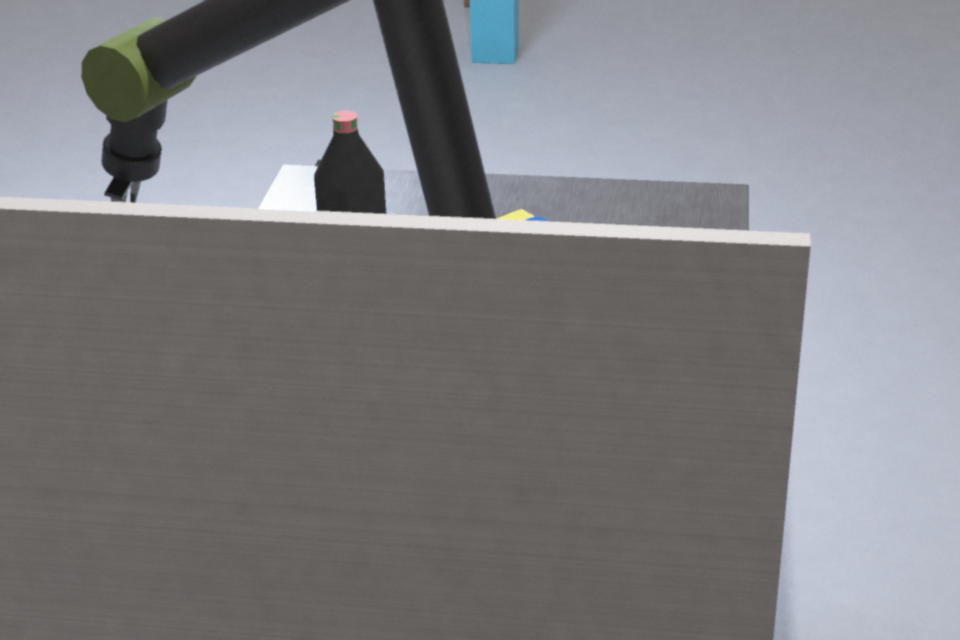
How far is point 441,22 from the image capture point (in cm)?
168.4

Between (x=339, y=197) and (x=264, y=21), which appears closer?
(x=264, y=21)

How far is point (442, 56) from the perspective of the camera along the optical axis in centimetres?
169.0

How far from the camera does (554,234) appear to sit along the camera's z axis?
1217mm

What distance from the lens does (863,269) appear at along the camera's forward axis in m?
3.612

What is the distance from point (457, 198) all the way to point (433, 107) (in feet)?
0.345

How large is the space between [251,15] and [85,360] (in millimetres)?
551

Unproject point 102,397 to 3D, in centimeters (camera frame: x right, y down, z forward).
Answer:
(-31.8, 6.5, 135.7)

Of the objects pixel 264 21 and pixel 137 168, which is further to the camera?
pixel 137 168

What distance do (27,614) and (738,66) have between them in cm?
349.9

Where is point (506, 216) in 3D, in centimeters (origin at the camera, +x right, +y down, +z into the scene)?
(3.8, -15.0, 234.1)

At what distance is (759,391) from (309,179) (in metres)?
1.379

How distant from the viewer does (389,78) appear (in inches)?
182.06

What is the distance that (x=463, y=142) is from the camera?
172.9 cm

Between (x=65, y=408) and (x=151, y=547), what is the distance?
156 mm

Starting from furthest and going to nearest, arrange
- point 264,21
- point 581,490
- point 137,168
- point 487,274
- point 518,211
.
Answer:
point 518,211 > point 137,168 > point 264,21 > point 581,490 > point 487,274

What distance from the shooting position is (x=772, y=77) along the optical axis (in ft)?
14.988

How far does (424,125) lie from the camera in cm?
171.5

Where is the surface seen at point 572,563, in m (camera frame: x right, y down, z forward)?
(0.079, 0.208, 1.378)

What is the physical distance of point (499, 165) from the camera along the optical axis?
4114 mm

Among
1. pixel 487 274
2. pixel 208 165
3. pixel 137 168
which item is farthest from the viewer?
pixel 208 165

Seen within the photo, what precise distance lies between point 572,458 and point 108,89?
2.748 ft
